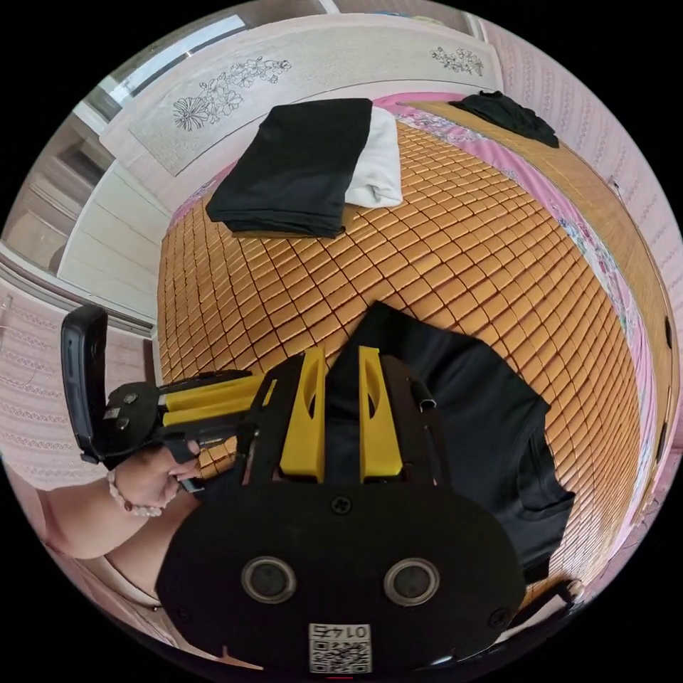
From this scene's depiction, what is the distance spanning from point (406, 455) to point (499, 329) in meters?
0.170

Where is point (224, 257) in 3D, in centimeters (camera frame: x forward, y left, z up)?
(26.1, 18.5, 14.2)

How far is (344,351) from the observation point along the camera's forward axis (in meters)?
0.186

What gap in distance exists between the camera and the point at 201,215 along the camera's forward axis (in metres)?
0.335

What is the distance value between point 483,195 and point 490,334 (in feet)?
0.717

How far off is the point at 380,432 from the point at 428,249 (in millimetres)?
199

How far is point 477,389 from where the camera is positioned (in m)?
0.155

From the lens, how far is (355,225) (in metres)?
0.218

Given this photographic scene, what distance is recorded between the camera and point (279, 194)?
171mm

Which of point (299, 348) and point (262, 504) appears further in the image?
point (299, 348)

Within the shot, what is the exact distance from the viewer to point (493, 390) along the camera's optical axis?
5.94 inches

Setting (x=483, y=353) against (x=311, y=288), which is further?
(x=311, y=288)

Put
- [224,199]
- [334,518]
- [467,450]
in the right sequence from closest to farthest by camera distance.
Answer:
[334,518], [467,450], [224,199]

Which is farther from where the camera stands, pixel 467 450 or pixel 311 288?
pixel 311 288

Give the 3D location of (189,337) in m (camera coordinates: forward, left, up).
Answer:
(0.241, 0.224, 0.017)

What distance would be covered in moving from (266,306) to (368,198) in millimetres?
171

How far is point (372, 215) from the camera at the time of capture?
21.7 cm

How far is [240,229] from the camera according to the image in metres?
0.227

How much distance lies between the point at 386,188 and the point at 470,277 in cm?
13.1

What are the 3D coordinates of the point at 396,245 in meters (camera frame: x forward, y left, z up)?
(0.198, -0.059, 0.113)

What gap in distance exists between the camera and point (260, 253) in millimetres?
241

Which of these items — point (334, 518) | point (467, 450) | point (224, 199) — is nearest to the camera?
point (334, 518)

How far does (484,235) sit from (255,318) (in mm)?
289
